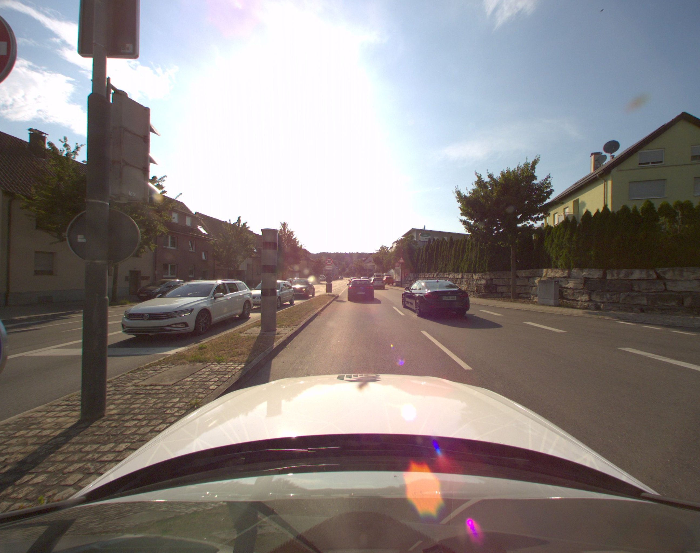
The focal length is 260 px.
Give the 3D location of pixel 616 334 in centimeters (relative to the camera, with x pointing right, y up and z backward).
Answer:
(642, -144, -643)

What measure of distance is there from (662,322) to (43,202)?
26.3 meters

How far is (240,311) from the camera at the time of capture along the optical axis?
9284 millimetres

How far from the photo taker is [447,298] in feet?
29.2

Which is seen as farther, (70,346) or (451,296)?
(451,296)

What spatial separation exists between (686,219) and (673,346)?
26.0 ft

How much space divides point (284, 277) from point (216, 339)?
50440 mm

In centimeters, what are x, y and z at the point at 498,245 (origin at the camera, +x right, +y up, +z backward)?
(970, 197, -1763)

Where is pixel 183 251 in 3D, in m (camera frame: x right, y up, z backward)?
(-17.68, 2.42, -27.00)

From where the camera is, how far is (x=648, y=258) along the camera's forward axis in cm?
996

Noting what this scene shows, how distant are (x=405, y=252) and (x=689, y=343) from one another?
106 ft

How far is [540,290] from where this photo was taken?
12.6 metres

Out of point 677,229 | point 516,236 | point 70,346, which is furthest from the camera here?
point 516,236

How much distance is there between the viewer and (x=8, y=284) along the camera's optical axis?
14001mm

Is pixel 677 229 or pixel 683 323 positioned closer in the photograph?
pixel 683 323

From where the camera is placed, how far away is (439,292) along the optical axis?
8.92m

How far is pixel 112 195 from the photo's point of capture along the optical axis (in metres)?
2.78

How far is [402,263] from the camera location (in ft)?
126

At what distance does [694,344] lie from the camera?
5300 mm

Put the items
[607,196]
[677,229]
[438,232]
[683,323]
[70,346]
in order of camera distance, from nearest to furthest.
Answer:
1. [70,346]
2. [683,323]
3. [677,229]
4. [607,196]
5. [438,232]

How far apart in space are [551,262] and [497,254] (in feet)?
11.5

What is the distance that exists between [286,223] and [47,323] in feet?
127

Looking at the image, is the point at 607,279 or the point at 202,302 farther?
the point at 607,279
